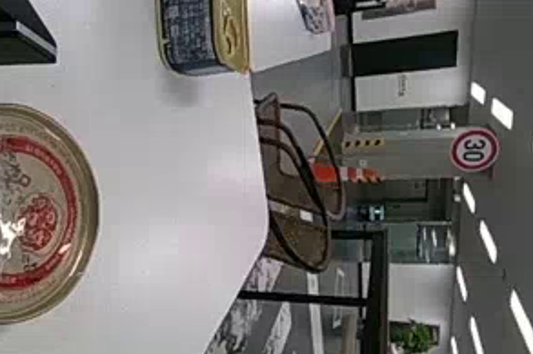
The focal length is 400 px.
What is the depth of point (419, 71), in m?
7.828
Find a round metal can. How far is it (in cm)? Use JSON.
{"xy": [10, 196], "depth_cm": 13.8}
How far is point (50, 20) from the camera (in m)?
0.187
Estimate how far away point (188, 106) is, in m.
0.317
